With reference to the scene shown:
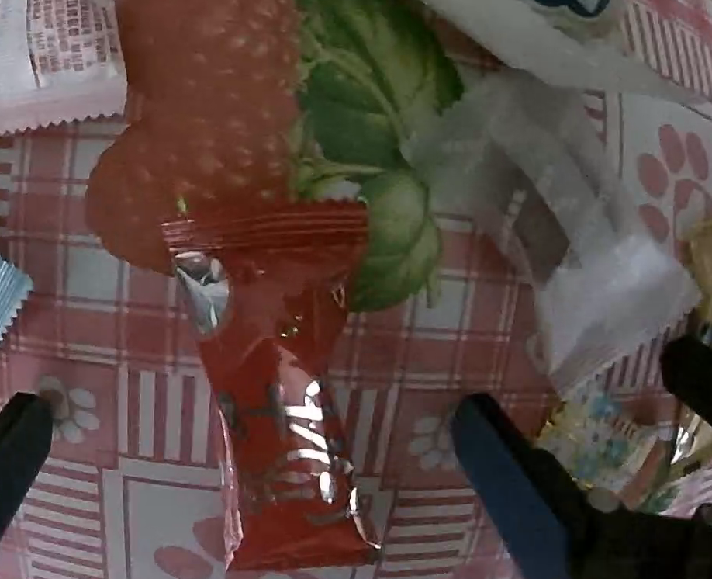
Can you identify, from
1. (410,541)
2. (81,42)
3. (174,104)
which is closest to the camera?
(81,42)

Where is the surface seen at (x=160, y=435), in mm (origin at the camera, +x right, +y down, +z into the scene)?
(-48, 38, 109)

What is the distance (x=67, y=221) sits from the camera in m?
0.097

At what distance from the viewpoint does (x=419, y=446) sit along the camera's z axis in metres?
0.125

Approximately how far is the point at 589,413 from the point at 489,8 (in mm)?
112

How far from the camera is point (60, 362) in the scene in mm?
101

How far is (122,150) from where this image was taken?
0.098 m

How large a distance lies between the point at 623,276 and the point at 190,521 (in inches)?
5.13

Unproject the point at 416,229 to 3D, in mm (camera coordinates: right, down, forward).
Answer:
(15, -14, 116)

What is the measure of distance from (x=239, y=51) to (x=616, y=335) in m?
0.123

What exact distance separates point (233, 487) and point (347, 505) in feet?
0.091

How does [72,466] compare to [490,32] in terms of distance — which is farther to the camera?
[72,466]

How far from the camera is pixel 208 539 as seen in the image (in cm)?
11.7

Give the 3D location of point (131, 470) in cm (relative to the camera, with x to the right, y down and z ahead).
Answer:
(-5.7, 4.9, 10.9)

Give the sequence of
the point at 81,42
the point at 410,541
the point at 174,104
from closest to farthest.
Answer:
the point at 81,42
the point at 174,104
the point at 410,541

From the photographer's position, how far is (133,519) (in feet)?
0.365

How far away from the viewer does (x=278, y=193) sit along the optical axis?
0.351ft

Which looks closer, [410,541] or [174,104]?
[174,104]

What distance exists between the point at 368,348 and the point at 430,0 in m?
0.080

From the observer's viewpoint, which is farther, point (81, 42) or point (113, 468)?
point (113, 468)

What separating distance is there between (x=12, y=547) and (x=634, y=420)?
0.684 feet

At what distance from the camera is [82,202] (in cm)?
9.7

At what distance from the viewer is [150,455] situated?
11.0 cm
